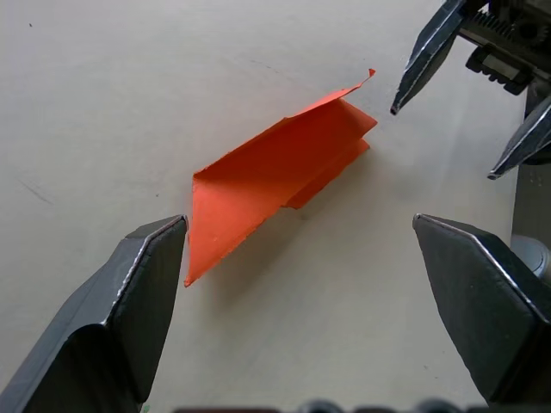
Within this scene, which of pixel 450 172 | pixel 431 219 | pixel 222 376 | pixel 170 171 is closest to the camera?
pixel 431 219

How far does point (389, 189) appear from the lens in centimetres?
19.9

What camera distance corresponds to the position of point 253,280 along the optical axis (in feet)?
0.490

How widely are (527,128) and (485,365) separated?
123 mm

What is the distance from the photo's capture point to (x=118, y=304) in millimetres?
60

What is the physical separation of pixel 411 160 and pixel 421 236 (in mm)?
130

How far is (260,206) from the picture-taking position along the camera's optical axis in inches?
6.04

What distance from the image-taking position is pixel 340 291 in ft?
0.512

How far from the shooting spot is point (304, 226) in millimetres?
171

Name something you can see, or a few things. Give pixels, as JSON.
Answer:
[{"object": "paper", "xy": [281, 169]}]

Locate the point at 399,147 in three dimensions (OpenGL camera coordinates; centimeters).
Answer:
(8.0, 3.8, -22.1)

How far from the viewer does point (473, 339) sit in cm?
7.2

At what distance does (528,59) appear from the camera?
0.162m

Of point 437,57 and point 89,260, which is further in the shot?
point 437,57

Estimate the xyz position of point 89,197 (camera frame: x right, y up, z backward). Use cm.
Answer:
(-8.2, 0.3, -14.7)

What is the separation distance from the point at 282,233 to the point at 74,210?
0.092 m

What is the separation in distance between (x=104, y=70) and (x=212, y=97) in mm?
61

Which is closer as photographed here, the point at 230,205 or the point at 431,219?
the point at 431,219
